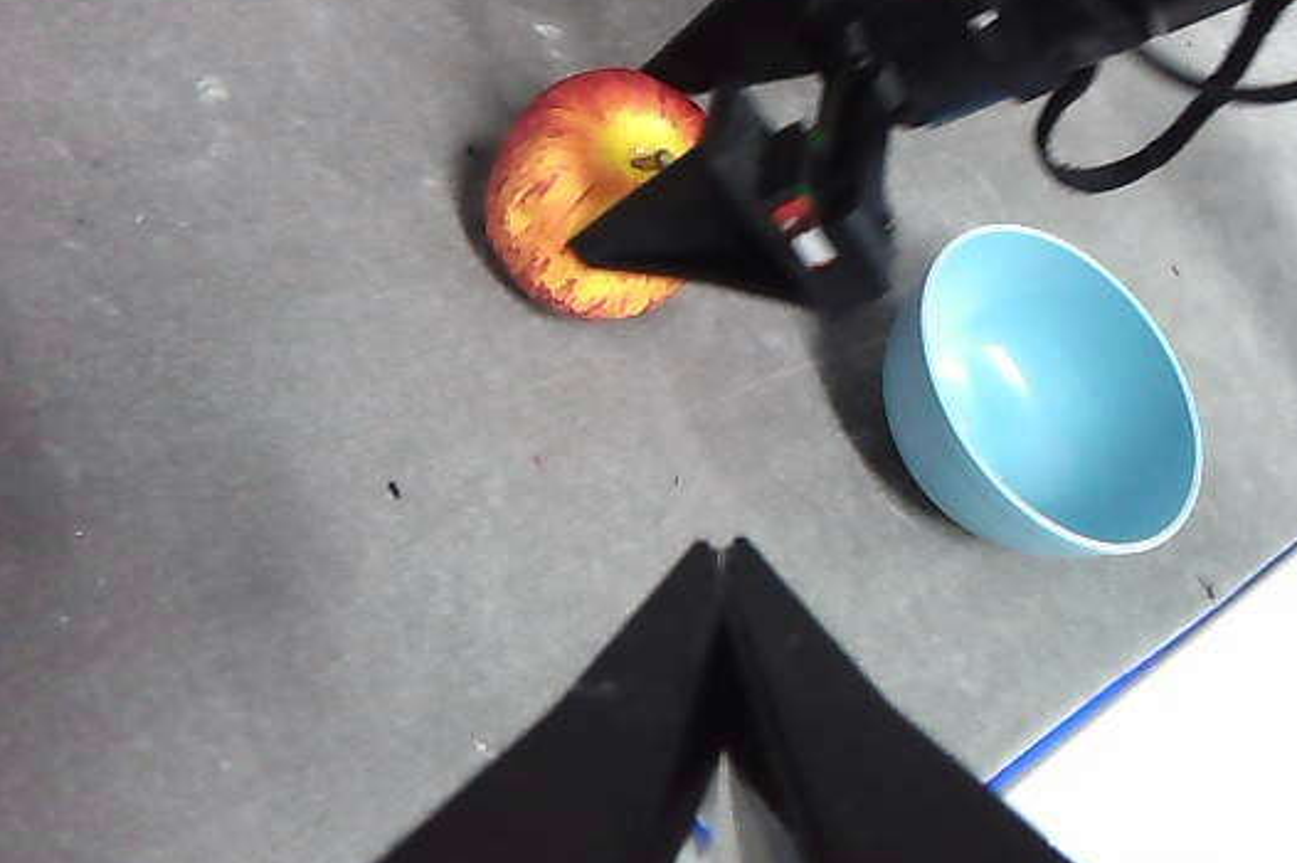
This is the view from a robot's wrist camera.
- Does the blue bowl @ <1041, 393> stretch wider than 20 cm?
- no
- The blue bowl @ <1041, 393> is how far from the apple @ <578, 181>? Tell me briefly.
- 21.7 cm
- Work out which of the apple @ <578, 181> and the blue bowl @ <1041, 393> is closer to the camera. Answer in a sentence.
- The apple is in front.
